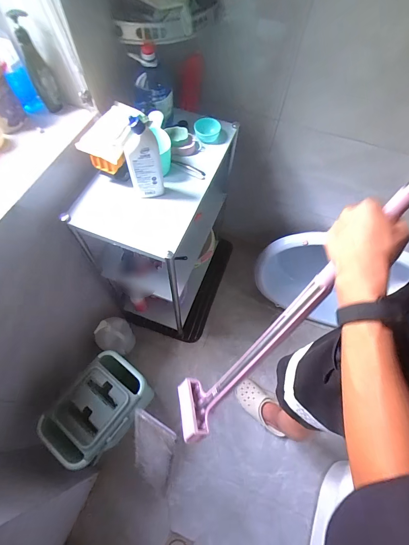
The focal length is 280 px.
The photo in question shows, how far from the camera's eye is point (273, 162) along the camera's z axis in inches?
46.03

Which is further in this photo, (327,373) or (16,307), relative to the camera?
(16,307)

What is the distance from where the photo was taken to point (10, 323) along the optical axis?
0.891 meters

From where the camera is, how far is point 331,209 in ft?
4.475

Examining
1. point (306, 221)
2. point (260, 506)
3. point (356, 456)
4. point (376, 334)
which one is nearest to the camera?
point (356, 456)

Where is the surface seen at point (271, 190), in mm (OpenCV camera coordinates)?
(310, -383, 1314)

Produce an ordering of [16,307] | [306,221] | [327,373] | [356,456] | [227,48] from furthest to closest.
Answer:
[306,221] > [227,48] > [16,307] > [327,373] > [356,456]

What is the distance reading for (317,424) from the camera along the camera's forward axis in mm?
650

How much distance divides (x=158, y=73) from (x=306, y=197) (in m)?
0.822

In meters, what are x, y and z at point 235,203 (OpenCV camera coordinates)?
(0.152, -0.335, 1.377)

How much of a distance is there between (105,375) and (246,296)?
0.832 meters

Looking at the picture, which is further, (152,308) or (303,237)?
(152,308)

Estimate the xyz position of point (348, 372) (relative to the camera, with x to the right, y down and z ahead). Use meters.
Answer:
(0.155, 0.108, 0.303)

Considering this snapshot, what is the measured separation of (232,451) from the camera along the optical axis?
122.6 centimetres

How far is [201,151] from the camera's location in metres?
0.932

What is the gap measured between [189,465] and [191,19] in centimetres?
156.5

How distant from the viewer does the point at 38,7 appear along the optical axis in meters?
0.626

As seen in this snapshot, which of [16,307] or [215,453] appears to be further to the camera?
[215,453]

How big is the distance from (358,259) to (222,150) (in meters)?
0.726

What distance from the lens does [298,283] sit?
4.898ft

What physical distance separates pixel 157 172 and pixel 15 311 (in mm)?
623

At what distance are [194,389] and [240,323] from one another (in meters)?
0.871

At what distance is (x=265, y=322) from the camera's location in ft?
4.860
